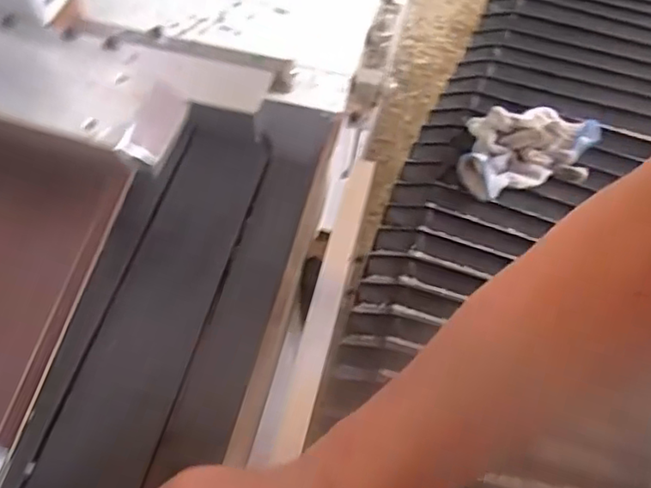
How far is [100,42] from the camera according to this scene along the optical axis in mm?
518

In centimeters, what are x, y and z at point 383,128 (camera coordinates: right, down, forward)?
(9.7, -18.6, 98.2)

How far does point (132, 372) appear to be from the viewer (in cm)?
39.5

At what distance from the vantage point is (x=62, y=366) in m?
0.385

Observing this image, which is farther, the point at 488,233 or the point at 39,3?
the point at 488,233

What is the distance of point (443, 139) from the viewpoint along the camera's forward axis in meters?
0.763

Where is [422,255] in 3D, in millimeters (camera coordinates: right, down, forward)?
(111, 14, 664)

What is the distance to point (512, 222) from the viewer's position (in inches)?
27.44

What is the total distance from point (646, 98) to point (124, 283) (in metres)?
0.716

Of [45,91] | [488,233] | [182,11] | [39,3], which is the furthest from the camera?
[488,233]

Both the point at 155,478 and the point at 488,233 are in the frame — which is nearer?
the point at 155,478

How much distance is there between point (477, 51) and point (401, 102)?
0.179 m

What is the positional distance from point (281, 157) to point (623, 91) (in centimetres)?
54.5

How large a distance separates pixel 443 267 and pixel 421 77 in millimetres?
523

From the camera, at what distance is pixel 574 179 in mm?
729

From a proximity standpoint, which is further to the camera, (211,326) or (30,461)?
(211,326)

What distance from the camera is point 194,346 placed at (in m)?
0.412

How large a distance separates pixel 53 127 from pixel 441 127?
0.518 metres

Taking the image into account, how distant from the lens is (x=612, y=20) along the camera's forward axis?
2.882 ft

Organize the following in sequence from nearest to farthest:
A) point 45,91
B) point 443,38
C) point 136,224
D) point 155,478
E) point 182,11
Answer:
point 155,478 → point 45,91 → point 136,224 → point 182,11 → point 443,38

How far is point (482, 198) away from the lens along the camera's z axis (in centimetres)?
69.7

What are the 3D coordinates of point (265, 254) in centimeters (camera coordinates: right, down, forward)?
(-4.4, 0.9, 44.9)

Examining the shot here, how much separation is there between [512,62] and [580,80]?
9.6 centimetres
